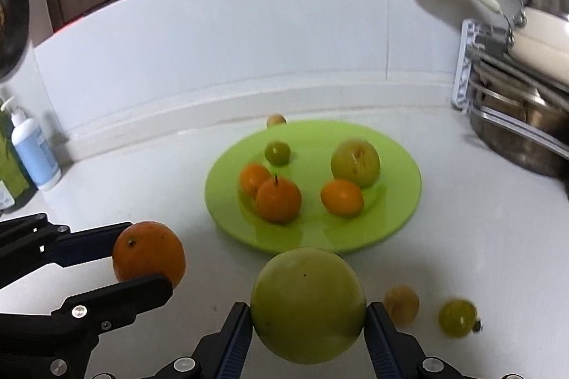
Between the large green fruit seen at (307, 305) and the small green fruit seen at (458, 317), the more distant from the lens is the small green fruit.
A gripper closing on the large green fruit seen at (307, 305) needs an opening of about 1.8 in.
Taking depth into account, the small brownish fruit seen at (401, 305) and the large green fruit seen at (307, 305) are 4.1 in apart.
